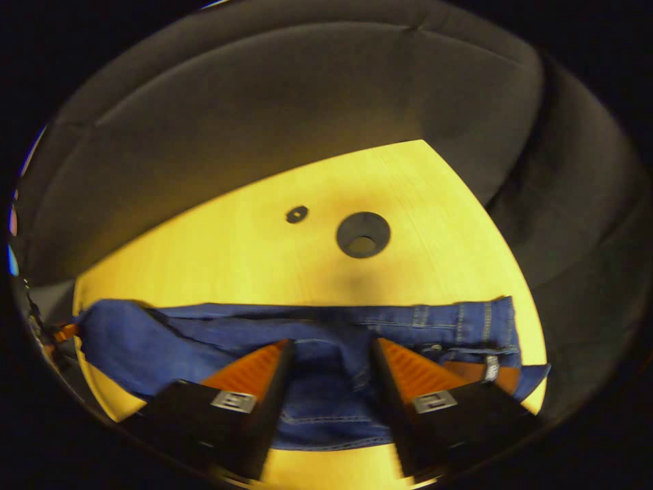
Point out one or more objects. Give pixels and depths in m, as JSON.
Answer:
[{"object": "tabletop", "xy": [232, 252], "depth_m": 0.262}, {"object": "jeans", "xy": [437, 319], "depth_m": 0.153}]

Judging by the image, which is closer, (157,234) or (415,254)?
(415,254)

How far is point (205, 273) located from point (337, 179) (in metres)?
0.23

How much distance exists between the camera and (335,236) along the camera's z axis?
233 mm

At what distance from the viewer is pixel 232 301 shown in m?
0.23

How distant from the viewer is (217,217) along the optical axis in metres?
0.30

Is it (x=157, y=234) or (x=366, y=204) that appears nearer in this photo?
(x=366, y=204)

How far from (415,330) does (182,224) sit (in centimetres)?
39.0

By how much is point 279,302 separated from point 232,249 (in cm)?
10.9

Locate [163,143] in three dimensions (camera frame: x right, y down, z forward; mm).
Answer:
(-193, -138, 176)

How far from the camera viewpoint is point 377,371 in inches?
3.96

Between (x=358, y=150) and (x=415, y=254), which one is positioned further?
(x=358, y=150)

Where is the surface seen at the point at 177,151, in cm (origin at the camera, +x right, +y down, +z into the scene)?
(-18.4, -13.2, 19.8)

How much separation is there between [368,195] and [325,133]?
0.350ft

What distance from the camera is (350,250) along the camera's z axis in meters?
0.22

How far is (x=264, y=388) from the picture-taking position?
7.7cm

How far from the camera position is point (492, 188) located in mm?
362

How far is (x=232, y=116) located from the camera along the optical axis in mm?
182
